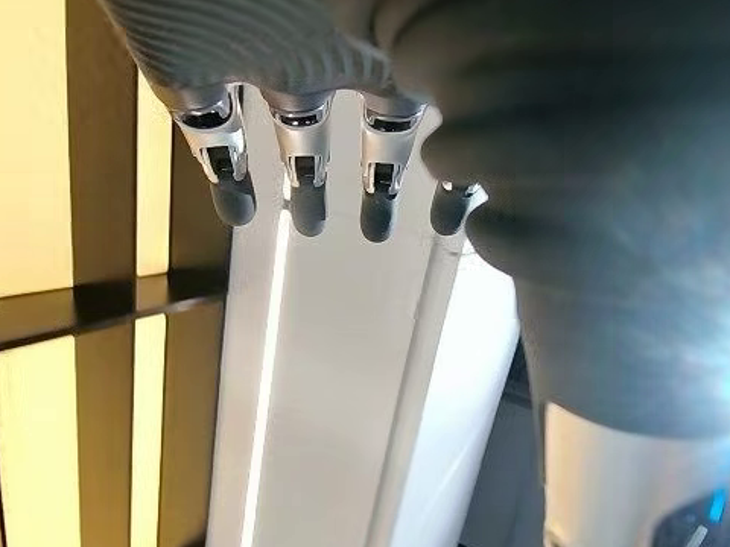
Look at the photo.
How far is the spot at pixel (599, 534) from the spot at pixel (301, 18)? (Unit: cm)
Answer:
10.2 cm
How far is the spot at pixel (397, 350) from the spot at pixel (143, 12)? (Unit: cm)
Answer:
60.4 cm
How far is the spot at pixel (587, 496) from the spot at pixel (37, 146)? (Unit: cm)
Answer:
74.7 cm
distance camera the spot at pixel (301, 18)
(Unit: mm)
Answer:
86 mm
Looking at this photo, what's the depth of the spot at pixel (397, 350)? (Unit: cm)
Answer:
66.5 cm
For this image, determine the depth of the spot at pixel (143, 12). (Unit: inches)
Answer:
3.4 in
